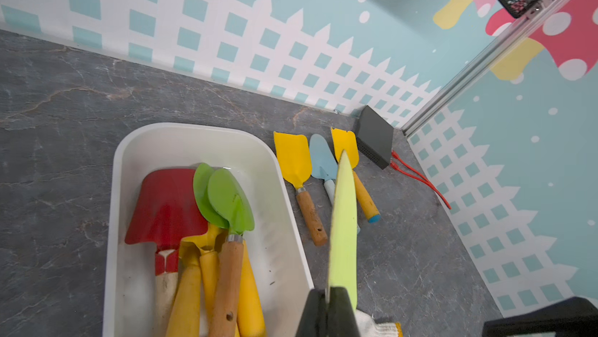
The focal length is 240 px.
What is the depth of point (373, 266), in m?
0.40
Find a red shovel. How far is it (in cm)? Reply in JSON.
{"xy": [166, 219], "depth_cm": 24.0}
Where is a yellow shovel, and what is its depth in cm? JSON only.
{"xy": [291, 145], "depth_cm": 42.0}
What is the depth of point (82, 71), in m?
0.30
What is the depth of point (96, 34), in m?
0.34
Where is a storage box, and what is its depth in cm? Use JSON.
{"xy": [161, 145], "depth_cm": 26.6}
